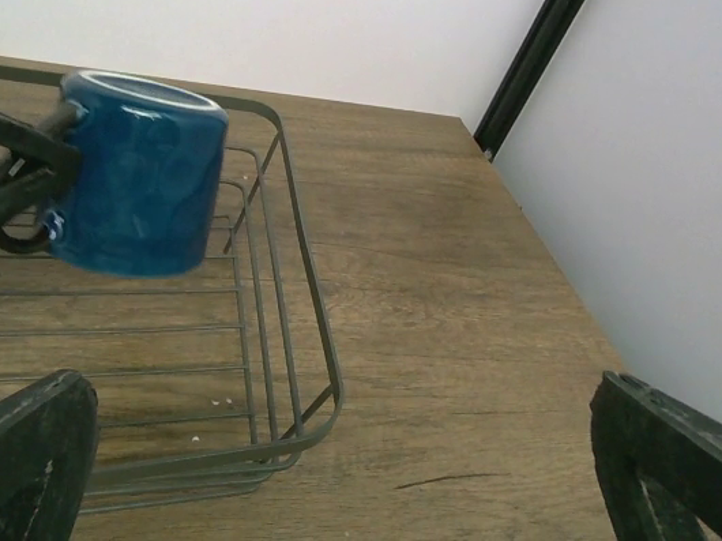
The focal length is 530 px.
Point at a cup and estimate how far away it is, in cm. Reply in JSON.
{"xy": [140, 188], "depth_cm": 24.9}
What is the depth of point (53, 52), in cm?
54.5
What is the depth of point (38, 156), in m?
0.22
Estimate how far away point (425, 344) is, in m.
0.40
